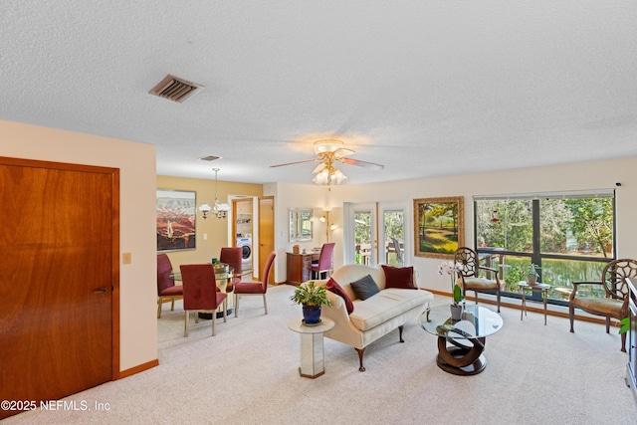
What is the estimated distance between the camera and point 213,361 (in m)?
3.33

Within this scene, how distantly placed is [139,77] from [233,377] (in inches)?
108

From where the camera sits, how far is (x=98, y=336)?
2.89 m

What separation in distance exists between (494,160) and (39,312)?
5.43 m

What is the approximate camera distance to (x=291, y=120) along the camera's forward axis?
2521 mm

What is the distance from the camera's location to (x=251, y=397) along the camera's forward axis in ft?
8.73

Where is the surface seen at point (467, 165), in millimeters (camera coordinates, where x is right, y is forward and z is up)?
(2319, 4711, 729)

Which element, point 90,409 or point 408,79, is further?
point 90,409

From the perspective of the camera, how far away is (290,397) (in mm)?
2650

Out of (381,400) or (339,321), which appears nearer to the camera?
(381,400)

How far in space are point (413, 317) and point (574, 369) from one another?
1678mm

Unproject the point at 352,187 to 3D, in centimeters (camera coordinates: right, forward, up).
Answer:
(84, 741, 61)

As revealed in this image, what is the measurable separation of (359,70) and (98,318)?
3.19 m

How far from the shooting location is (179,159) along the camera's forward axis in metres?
4.14

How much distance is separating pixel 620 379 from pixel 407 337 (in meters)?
2.01

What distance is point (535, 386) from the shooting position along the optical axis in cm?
277

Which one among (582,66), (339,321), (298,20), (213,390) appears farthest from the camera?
(339,321)

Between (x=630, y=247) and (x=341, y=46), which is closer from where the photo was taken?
(x=341, y=46)

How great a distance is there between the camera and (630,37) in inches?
54.3

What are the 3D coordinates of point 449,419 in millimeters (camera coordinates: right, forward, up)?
(1018, 2352, -1611)

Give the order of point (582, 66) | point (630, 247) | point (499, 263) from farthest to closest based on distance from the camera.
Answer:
1. point (499, 263)
2. point (630, 247)
3. point (582, 66)

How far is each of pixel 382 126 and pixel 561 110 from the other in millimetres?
1358

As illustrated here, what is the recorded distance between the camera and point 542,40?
4.60ft
